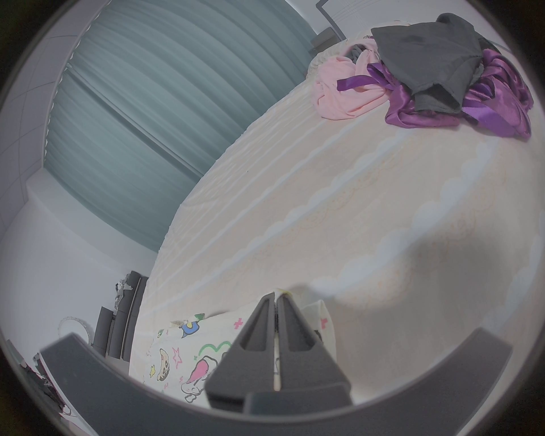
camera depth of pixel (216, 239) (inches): 9.9
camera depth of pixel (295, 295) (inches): 4.1
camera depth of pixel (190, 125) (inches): 41.7
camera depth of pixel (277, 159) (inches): 10.2
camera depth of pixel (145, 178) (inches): 48.2
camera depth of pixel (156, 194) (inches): 53.7
